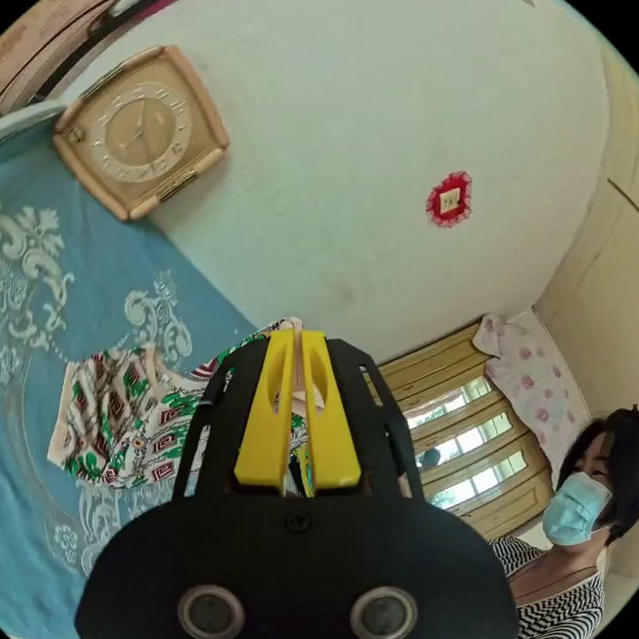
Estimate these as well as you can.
Q1. please estimate depth for the point at column 279, row 166
A1. 77.1 centimeters

Q2. distance camera the point at column 297, row 161
A2. 78.1 centimeters

Q3. The point at column 460, row 219: more than 92 centimeters from the lens or not?
A3. Yes

